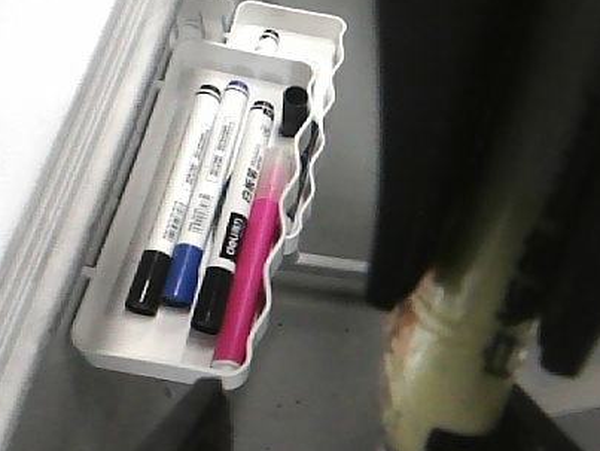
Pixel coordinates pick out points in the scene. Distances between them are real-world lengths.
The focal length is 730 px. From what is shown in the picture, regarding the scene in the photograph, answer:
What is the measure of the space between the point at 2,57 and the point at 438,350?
6.66 inches

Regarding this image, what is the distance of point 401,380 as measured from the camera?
0.097 metres

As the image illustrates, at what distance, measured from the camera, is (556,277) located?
0.279ft

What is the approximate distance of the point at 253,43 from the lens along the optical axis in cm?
59.8

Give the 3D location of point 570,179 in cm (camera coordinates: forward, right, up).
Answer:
(8.0, 3.0, 0.5)

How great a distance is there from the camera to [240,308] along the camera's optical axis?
37.3 centimetres

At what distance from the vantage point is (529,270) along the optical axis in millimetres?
86

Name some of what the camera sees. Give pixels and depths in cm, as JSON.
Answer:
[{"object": "white tray", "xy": [119, 344], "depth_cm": 37.9}]

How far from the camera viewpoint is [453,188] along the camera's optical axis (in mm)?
85

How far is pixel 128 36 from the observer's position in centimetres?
24.4

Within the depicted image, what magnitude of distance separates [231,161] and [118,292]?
0.099m

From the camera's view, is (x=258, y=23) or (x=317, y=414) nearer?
(x=258, y=23)

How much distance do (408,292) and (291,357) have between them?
1030 millimetres

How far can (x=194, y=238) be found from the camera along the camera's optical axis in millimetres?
402

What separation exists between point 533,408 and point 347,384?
3.282ft

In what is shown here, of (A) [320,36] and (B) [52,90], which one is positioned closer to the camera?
(B) [52,90]

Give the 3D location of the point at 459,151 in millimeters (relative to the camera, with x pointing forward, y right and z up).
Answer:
(81, 18, 8)

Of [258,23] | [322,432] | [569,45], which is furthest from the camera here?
[322,432]
